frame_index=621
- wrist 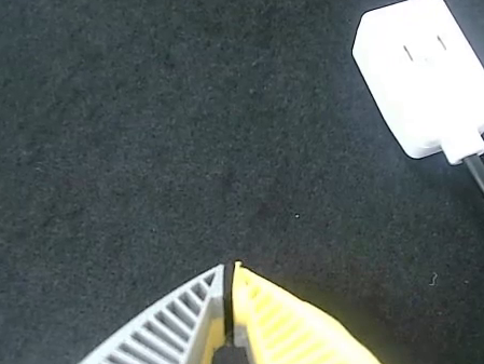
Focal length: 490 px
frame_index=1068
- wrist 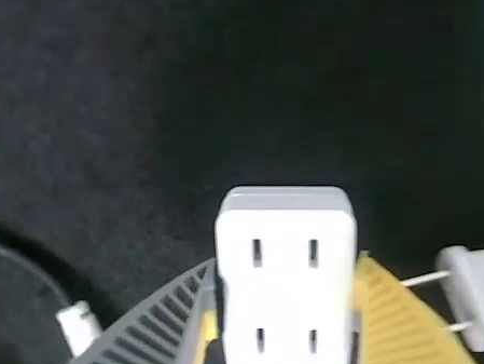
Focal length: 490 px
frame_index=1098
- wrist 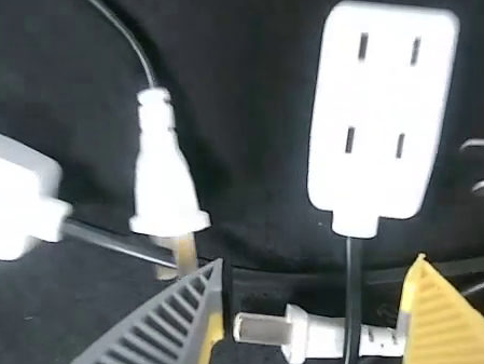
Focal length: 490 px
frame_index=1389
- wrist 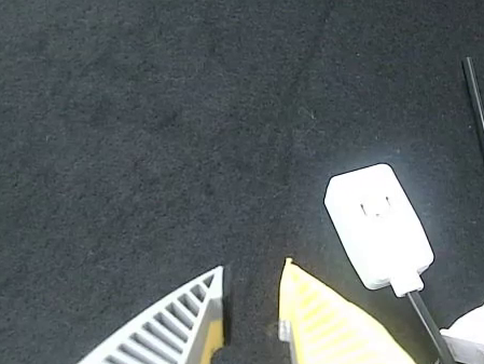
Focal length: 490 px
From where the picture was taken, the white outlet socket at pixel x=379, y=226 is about 8 inches away.
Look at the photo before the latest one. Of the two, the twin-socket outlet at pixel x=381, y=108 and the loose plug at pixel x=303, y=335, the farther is the loose plug.
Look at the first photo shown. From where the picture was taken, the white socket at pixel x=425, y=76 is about 6 inches away.
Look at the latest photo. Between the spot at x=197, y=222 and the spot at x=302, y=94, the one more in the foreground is the spot at x=197, y=222.
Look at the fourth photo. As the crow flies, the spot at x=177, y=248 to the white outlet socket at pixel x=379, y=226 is 3 inches.
